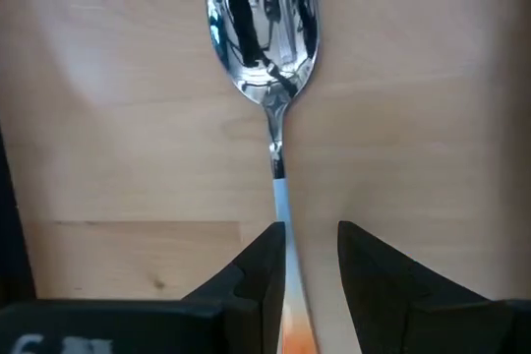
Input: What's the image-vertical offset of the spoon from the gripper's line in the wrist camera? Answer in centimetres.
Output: Up: 6.6 cm.
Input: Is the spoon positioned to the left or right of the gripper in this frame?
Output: Left.
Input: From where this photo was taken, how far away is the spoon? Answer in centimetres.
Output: 10.7 cm.
